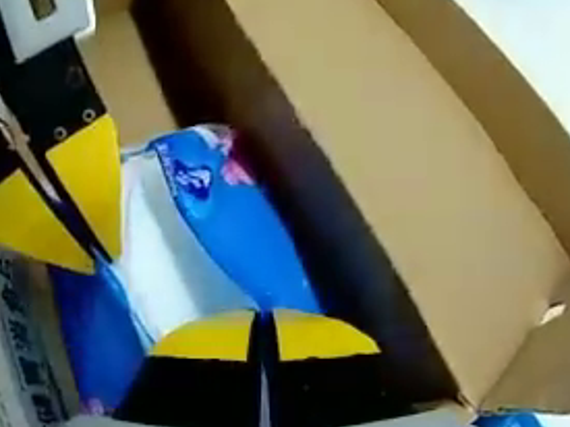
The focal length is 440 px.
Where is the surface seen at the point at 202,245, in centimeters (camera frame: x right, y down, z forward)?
(-2.8, 1.2, 14.9)

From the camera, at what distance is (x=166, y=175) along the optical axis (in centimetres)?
15.0

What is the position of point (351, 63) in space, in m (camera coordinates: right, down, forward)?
(0.030, -0.067, 0.186)

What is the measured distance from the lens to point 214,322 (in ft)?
0.340

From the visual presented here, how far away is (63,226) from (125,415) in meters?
0.061

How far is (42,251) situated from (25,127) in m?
0.035

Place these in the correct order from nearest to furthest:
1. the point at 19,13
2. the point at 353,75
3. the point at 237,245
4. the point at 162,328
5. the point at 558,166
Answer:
the point at 19,13 < the point at 162,328 < the point at 237,245 < the point at 353,75 < the point at 558,166

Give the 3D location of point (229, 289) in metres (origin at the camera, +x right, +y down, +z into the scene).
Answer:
(-0.019, 0.027, 0.149)

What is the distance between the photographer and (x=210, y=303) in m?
0.145

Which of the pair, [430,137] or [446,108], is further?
[446,108]

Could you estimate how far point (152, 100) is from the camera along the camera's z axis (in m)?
0.239

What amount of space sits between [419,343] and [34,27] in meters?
0.131

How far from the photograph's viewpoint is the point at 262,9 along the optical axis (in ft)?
0.557

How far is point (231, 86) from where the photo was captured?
17.8cm

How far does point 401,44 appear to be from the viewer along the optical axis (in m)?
0.244

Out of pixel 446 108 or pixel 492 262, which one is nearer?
pixel 492 262

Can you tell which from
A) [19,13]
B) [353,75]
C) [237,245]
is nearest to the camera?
[19,13]

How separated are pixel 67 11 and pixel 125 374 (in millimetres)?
108

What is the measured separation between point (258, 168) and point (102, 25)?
179 millimetres

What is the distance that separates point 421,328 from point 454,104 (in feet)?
0.528

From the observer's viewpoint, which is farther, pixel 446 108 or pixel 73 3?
pixel 446 108

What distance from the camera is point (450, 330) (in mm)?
118

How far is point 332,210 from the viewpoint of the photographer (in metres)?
0.139
